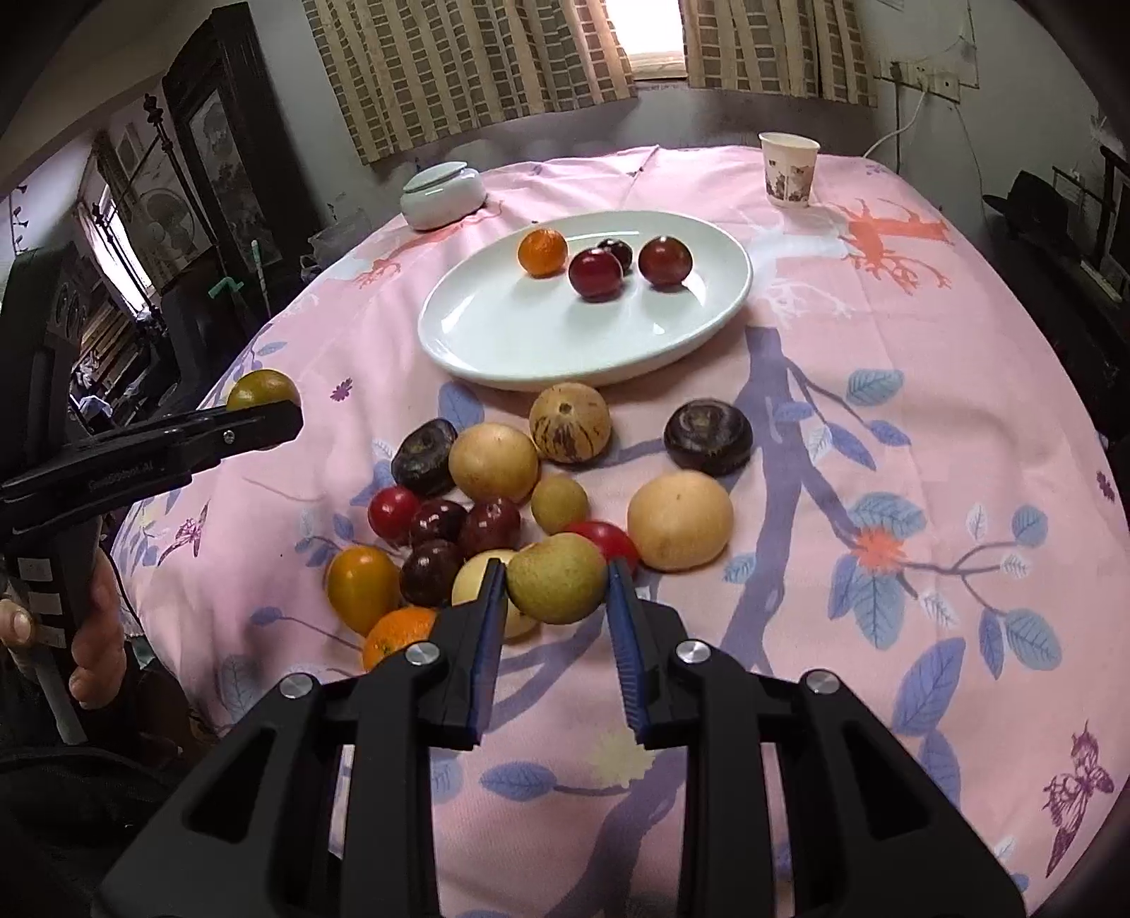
<question>Sweeping a ruler's edge bottom-to-top across the picture, which object does it meet first, the paper cup at (789, 170) or the yellow-green fruit at (556, 577)?</question>
<answer>the yellow-green fruit</answer>
<question>Would the yellow-green fruit at (556, 577) need a longer hook than the paper cup at (789, 170) to pull it in to the camera?</question>
<answer>no</answer>
<question>If something were placed exactly halfway between the paper cup at (789, 170) and the yellow-green fruit at (556, 577), would it appear to the left of the paper cup at (789, 170)?</question>
<answer>yes</answer>
